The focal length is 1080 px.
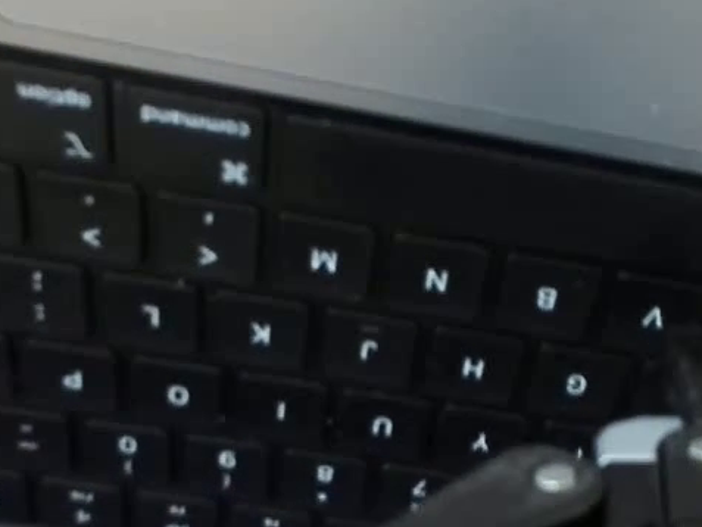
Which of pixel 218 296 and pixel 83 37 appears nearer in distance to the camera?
pixel 83 37

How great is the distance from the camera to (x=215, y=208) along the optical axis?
179 millimetres

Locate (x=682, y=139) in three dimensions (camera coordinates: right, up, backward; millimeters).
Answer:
(50, 19, -159)

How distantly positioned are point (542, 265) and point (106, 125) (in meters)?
0.07

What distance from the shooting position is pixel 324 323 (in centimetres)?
19.1

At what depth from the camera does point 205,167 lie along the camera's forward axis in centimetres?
17.5

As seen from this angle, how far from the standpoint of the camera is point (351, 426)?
20.4 cm

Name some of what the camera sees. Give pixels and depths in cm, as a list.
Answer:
- keyboard [374, 267]: 18.3 cm

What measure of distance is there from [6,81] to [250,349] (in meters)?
0.06

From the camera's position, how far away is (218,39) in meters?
0.16

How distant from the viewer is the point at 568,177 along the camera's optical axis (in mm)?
166

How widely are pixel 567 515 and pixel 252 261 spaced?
0.08 m

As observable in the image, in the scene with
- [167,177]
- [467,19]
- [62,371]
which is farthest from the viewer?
[62,371]

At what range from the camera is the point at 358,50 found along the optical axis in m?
0.16

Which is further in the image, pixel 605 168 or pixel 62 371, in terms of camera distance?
pixel 62 371

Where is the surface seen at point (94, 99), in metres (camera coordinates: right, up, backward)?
(-0.037, 0.024, -0.170)

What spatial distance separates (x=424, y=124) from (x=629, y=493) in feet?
0.23

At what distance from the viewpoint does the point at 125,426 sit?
0.21 meters
